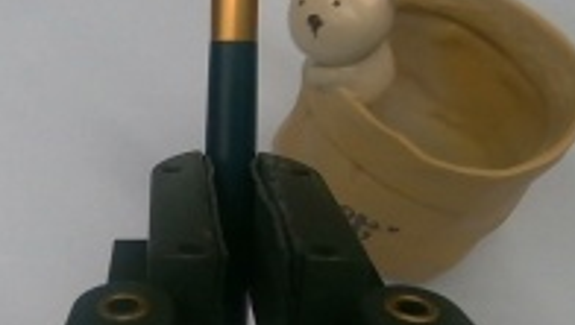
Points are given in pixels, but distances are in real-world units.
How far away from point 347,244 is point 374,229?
129mm

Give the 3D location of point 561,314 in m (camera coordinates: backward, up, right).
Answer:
(-0.240, -0.054, 0.094)

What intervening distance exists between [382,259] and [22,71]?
177mm

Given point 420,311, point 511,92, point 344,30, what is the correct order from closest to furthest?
point 420,311
point 344,30
point 511,92

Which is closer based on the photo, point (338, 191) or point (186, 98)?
point (338, 191)

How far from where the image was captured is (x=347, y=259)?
78mm

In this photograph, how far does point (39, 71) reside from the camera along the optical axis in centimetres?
27.6

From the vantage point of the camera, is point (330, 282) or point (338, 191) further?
point (338, 191)

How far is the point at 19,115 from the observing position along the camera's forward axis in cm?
26.3

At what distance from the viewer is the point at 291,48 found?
296 mm

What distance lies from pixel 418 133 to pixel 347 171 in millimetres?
69

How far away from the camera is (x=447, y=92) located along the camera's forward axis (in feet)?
0.804

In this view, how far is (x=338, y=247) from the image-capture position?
0.080 m

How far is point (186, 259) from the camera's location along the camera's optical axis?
0.242 ft

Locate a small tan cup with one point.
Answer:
(447, 147)

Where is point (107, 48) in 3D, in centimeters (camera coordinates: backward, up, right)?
(-28.6, 5.3, -8.3)

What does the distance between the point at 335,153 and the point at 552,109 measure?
0.065 m

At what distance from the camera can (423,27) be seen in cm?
22.7
